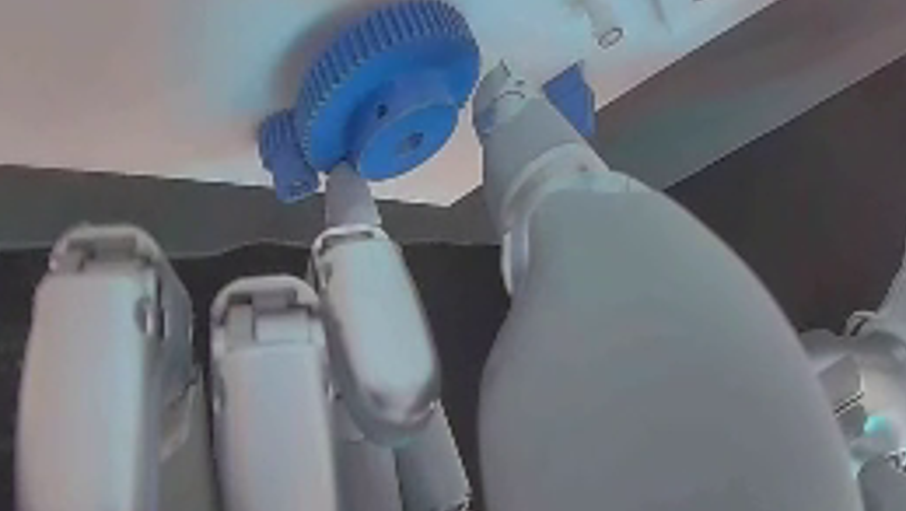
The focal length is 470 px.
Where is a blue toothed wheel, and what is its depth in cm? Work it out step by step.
Location: (386, 92)
Endpoints: (313, 167), (462, 18)
Apparent size = √((462 - 313)² + (167 - 18)²) = 211 px
Real size ≈ 5.7 cm
Distance = focal length · real size / apparent size = 470 · 5.7 / 211 = 12.7 cm
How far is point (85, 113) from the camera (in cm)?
10.2
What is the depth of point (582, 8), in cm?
16.4
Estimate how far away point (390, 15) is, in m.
0.122
